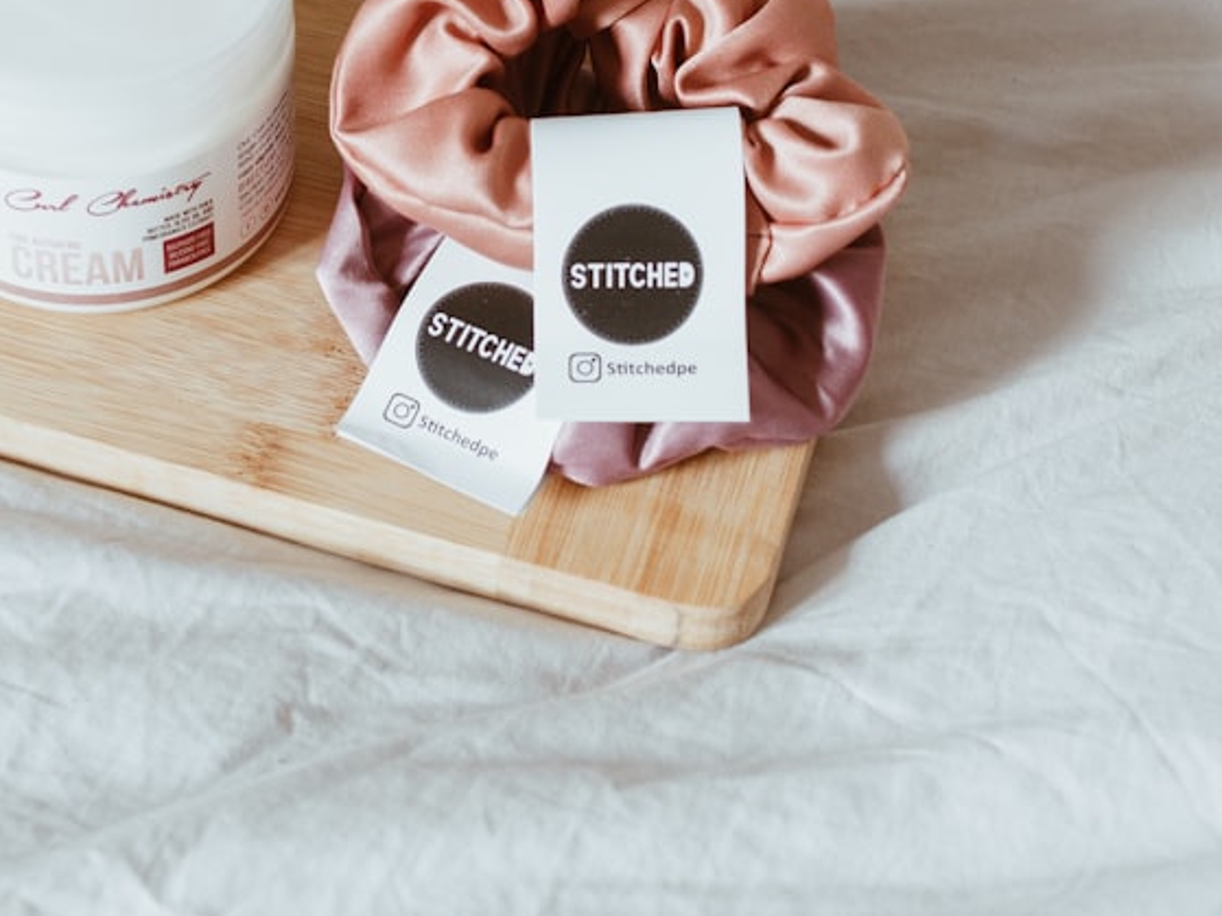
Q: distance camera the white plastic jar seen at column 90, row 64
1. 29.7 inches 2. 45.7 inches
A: 1
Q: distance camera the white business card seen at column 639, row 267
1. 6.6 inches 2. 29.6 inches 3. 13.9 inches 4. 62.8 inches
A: 2
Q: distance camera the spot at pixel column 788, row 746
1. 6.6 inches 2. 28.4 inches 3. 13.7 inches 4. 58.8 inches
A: 2
